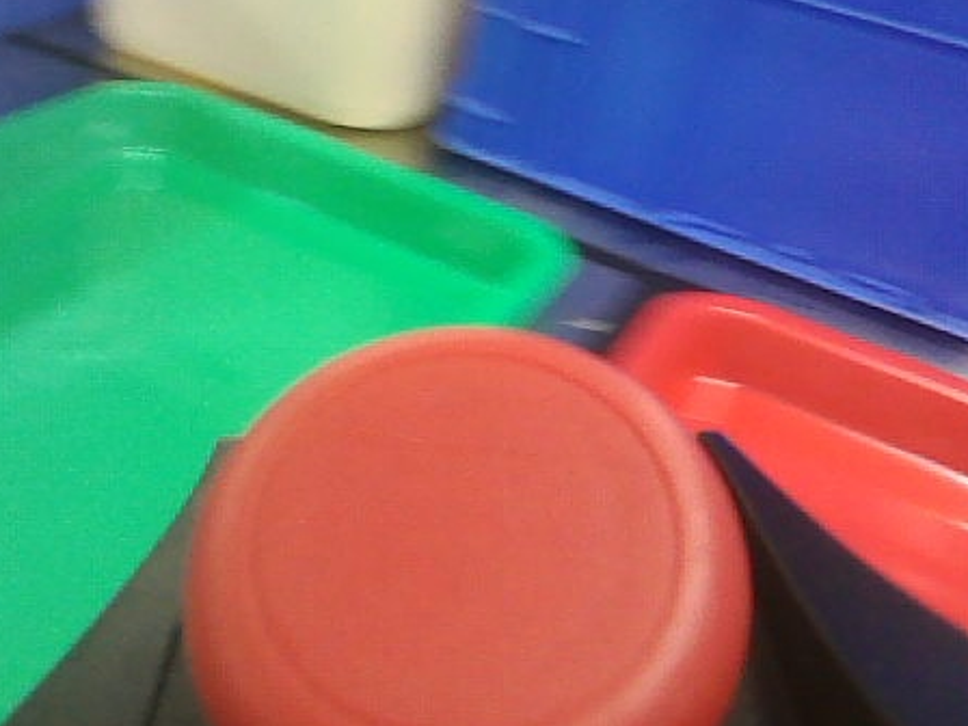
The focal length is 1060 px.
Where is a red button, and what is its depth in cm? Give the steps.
Pixel: (472, 560)
Edges: (193, 555), (744, 555)
Span in the image = 744 - 193 = 551 px
Actual span ~ 4.0 cm
Depth = focal length * actual span / span in the image = 1060 * 4.0 / 551 = 7.7 cm
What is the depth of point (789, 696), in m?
0.079
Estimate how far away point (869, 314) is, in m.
0.505
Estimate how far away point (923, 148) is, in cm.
47.3
